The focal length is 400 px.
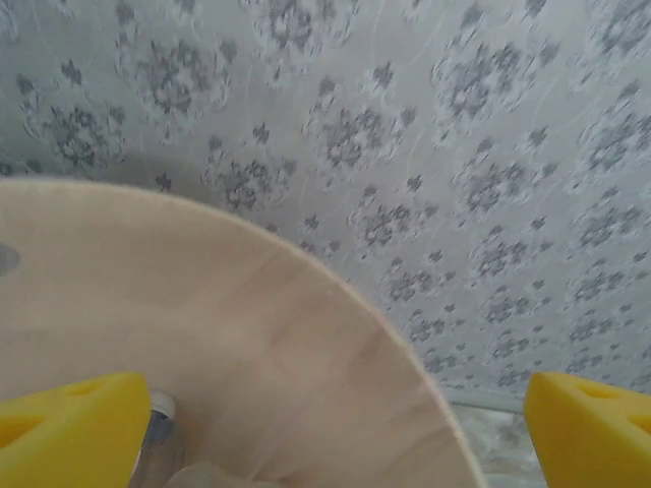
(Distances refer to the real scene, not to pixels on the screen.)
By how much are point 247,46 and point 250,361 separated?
0.571 feet

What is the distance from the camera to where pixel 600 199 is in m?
0.308

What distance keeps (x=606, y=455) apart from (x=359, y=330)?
0.348 feet

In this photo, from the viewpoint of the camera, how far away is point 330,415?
185 millimetres

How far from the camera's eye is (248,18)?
8.46 inches

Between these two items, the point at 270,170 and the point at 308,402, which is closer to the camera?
the point at 308,402

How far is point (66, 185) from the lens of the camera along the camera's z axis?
0.503 ft

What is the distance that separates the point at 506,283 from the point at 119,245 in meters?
0.337

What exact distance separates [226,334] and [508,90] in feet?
0.720

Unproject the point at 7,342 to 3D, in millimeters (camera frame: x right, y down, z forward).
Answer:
(-154, 46, 188)

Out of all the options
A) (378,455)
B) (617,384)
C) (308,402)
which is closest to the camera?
(378,455)

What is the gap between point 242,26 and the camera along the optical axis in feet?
0.713

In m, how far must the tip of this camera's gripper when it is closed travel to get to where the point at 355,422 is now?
0.092

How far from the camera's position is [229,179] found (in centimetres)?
29.4

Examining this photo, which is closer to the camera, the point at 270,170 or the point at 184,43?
the point at 184,43

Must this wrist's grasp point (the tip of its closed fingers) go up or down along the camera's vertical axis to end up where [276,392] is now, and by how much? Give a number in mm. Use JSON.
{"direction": "down", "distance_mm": 41}

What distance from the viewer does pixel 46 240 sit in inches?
6.51

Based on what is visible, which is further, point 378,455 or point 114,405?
point 378,455

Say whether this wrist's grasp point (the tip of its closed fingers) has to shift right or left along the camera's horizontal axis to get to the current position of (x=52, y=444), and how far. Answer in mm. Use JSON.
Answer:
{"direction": "left", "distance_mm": 46}

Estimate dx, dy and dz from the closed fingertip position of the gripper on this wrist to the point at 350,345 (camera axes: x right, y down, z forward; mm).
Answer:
(7, 8, 78)

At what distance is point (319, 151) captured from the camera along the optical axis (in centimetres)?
27.7

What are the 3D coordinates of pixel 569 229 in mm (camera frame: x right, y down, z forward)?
(200, -13, 331)

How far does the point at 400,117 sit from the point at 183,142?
14.6cm

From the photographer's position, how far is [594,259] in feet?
1.177

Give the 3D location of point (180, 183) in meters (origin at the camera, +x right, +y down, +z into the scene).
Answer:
(-0.111, -0.045, 0.296)

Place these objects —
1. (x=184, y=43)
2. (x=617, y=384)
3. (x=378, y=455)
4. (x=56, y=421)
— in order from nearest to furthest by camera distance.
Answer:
(x=56, y=421) < (x=378, y=455) < (x=184, y=43) < (x=617, y=384)

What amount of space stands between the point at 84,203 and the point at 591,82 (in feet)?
0.928
